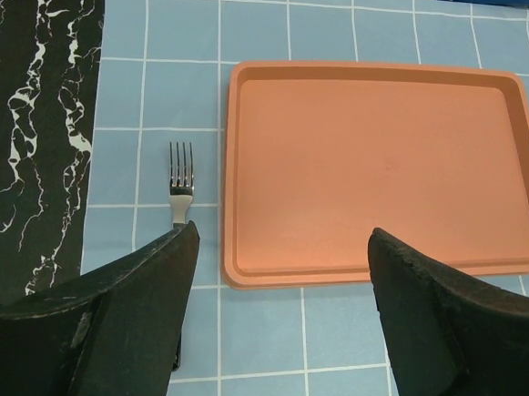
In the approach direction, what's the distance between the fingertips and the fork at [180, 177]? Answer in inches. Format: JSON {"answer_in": 6.4}
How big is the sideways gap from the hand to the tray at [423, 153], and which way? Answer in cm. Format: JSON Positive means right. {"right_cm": 15.3}
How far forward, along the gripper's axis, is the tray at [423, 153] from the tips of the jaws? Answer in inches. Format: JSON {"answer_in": 8.0}
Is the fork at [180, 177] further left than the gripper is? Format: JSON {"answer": true}
